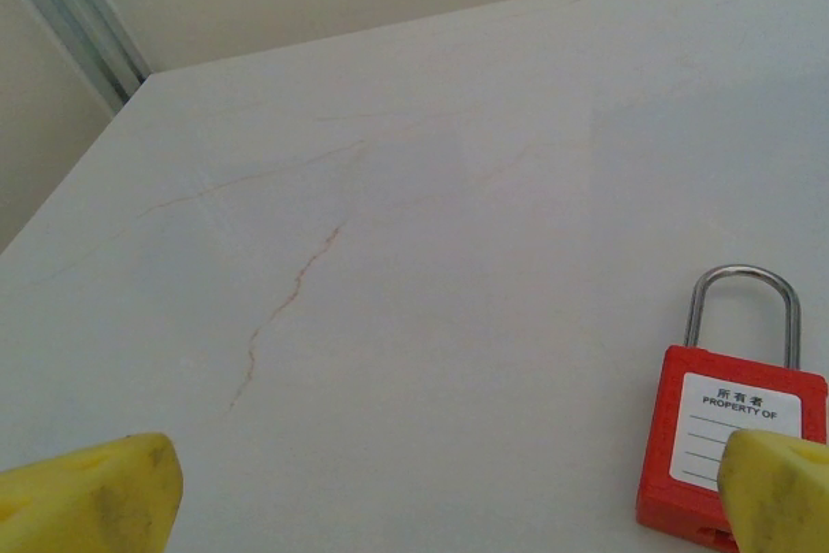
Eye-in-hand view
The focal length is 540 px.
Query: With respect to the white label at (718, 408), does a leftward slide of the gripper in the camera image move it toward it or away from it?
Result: Away from it
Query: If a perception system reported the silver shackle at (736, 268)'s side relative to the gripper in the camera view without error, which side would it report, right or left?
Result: Right
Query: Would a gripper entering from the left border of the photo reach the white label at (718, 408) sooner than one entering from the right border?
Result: No
